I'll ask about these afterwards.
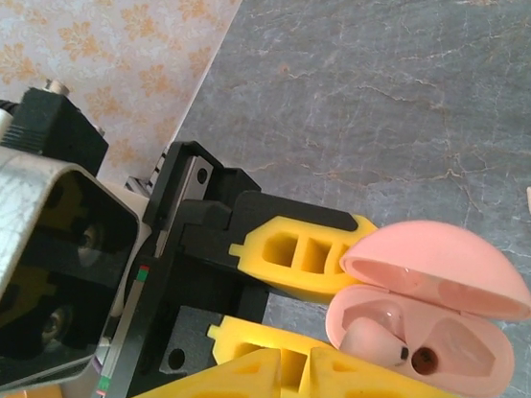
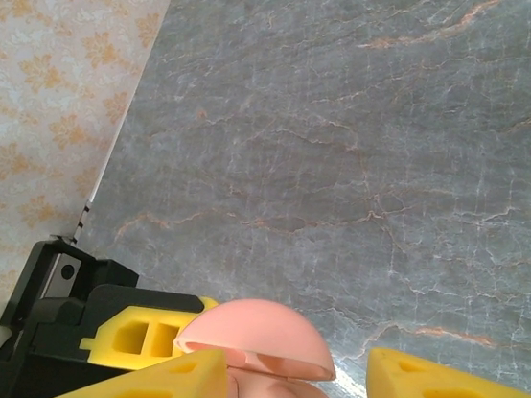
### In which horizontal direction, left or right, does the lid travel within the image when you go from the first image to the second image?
left

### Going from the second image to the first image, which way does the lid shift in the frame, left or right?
right

